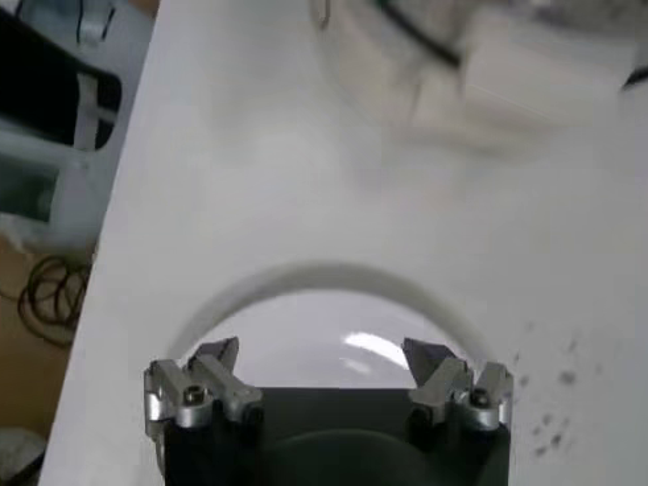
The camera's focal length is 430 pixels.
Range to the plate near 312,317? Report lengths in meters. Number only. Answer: 0.374
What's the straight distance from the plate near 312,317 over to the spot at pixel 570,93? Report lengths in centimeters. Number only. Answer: 24.7
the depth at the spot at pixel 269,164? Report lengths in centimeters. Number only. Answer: 40.0
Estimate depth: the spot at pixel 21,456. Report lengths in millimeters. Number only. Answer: 950
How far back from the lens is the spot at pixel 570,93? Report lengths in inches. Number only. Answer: 8.5
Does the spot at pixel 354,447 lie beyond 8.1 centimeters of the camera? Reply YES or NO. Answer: YES
